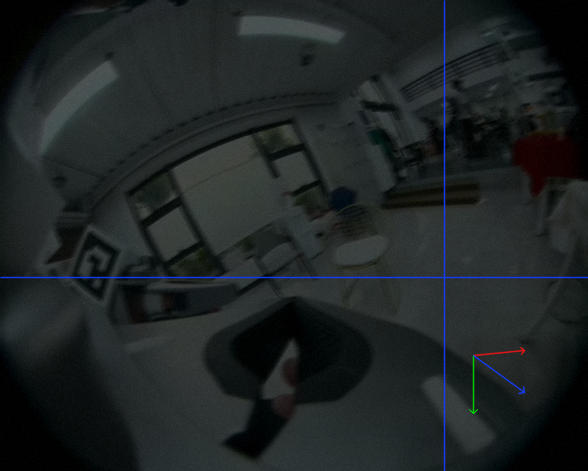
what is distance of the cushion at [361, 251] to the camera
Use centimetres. Roughly 93 centimeters
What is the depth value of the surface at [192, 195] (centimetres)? Roughly 202 centimeters
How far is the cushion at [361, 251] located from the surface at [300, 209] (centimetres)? Roughly 126 centimeters
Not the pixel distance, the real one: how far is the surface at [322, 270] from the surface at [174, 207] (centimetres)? Roughly 256 centimeters
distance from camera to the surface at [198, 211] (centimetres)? Roughly 208 centimeters
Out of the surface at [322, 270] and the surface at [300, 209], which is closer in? The surface at [322, 270]
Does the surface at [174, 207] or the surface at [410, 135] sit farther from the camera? The surface at [410, 135]
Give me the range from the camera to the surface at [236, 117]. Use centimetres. Roughly 184 centimeters
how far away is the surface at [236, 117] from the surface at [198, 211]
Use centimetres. Roughly 171 centimeters
